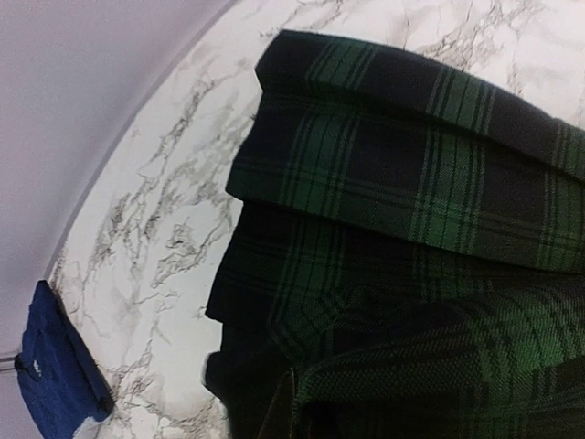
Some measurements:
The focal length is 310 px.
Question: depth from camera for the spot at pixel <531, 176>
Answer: ~0.153 m

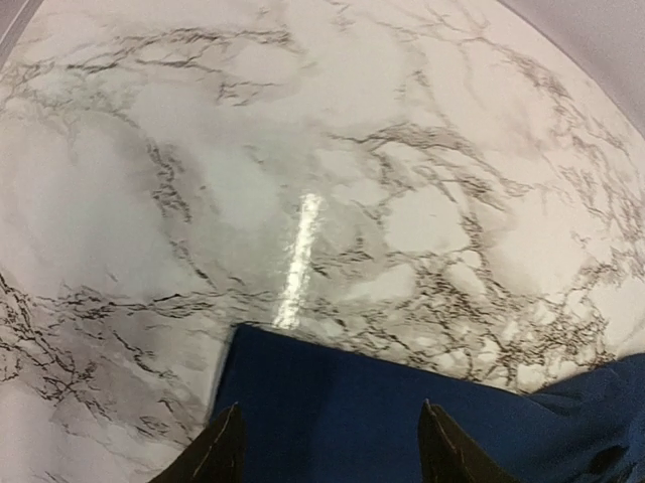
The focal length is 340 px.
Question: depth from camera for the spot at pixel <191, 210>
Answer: ~0.146 m

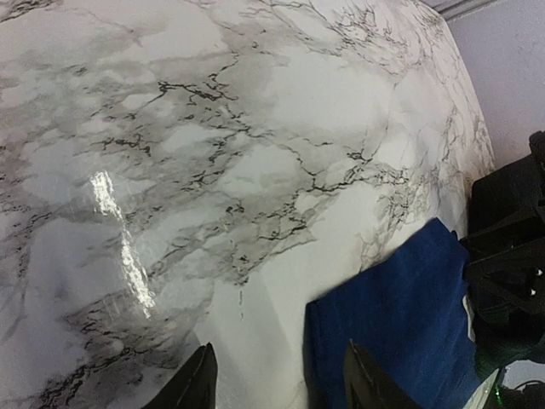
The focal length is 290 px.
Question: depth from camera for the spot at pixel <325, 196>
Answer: ~0.151 m

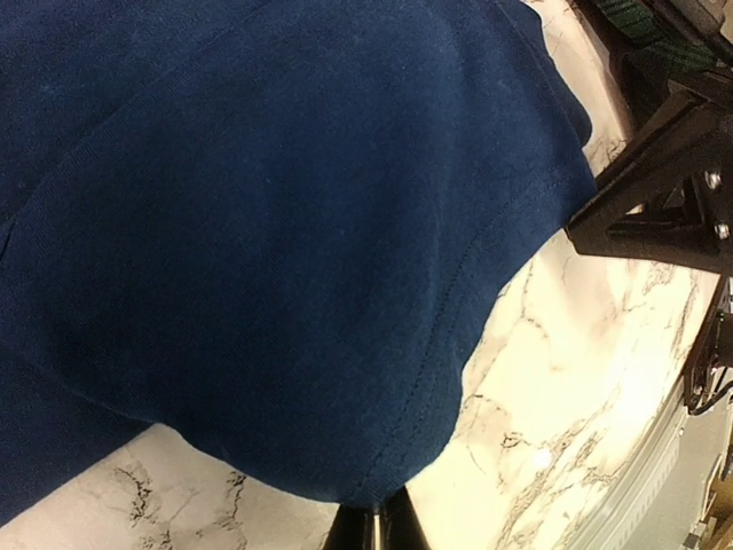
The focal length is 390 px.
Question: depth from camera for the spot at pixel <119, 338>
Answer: ~0.086 m

